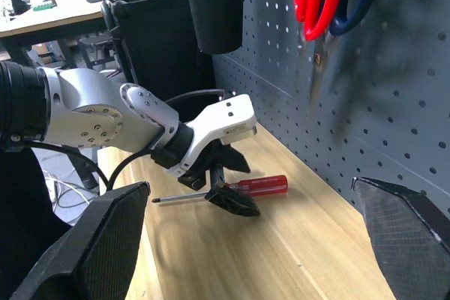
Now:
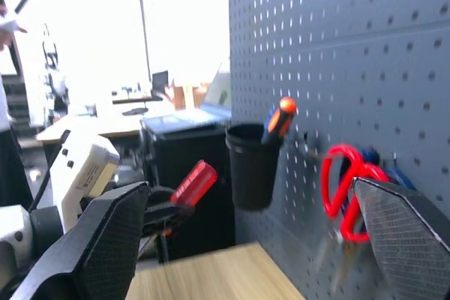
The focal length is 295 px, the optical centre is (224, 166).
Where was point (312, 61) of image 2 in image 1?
out of view
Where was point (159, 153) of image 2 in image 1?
[123, 20]
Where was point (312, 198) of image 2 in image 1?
[286, 27]
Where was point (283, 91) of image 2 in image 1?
out of view
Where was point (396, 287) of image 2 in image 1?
on the gripper
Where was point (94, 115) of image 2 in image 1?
[55, 5]
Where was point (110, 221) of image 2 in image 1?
on the gripper
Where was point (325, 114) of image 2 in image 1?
out of view
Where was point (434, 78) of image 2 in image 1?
out of view
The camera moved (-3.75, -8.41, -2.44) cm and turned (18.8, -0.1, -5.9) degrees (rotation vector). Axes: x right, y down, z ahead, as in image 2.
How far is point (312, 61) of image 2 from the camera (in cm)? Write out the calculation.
Match in image 1: out of view, so can't triangulate
Depth by eye ≈ 36.8 cm
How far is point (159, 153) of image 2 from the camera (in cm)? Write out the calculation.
Match in image 1: (123, 20)
Lens distortion: small
With the camera's turn undone = (123, 20) rotated by (-18.8, 0.1, 5.9) degrees = (143, 119)
Parallax in y = 119 - 153 = -34 px
Pixels from centre = 119 - 166 = -47 px
Depth = (focal length * move down - pixels from centre * move ahead) / parallax = (295 * (-8.41) - (-47) * (-2.44)) / (-34) = (-2480.95 - 114.68) / (-34) = -2595.63 / (-34) = 76.3 cm
